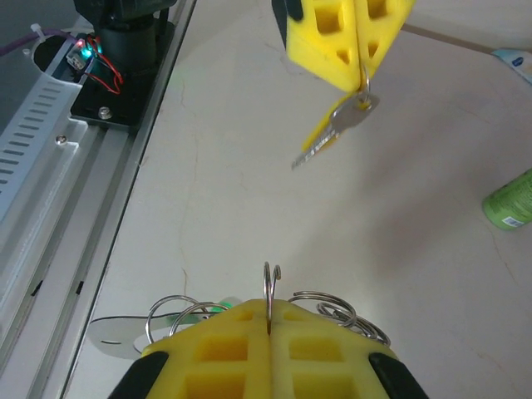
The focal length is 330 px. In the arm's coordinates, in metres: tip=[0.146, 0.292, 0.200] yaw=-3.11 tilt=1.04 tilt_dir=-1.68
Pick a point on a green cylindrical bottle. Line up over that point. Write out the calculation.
Green cylindrical bottle: at (509, 207)
Where the gripper would land: (207, 369)
Offset right in the picture ≈ 0.324 m
Offset up in the picture ≈ 0.172 m
Picture right, in the arm's axes = (cos(yaw), sin(yaw)) = (cos(-3.11), sin(-3.11)) = (-1.000, -0.032)
Picture up, in the arm's axes = (-sin(yaw), cos(yaw)) = (0.032, -1.000)
Move = offset right × picture right + offset up × picture up = 0.324 × (-1.000, -0.032) + 0.172 × (0.032, -1.000) = (-0.318, -0.182) m
Target = tip + move = (0.146, 0.292) + (-0.318, -0.182) = (-0.172, 0.110) m
Length of the move = √((-0.318)² + (-0.182)²) = 0.366 m
Lined up before the move (within 0.02 m)? 0.366 ≥ 0.02, so no
